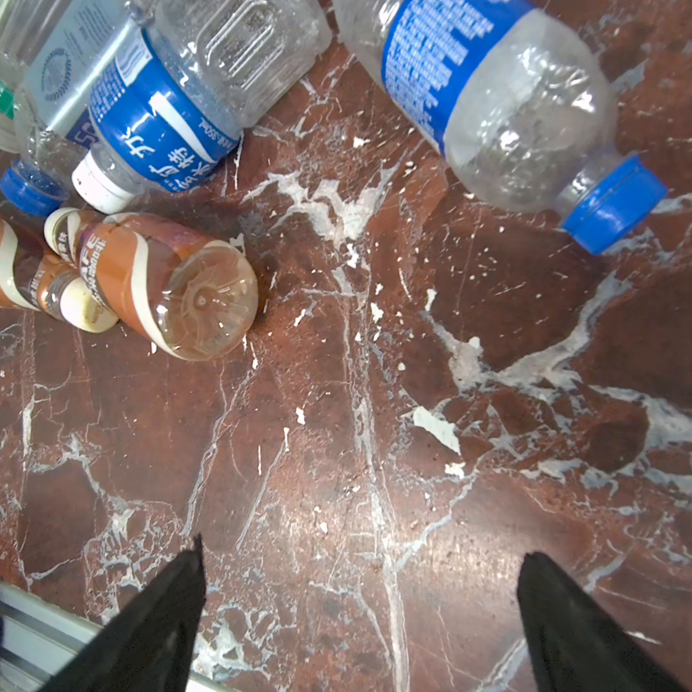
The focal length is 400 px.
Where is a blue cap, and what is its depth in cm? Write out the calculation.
Pixel: (618, 206)
Opposite edges: (596, 187), (634, 228)
Span in the image = √((634 - 596)² + (228 - 187)²) = 56 px
True span ≈ 1.9 cm
Distance from the camera = focal length · true span / span in the image = 400 · 1.9 / 56 = 13.6 cm
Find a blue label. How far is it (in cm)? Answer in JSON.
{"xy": [450, 26], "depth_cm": 14.2}
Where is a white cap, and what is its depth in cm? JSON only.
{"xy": [80, 308], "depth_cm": 24.4}
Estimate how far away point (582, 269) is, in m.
0.17
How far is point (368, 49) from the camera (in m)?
0.16
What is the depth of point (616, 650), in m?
0.06
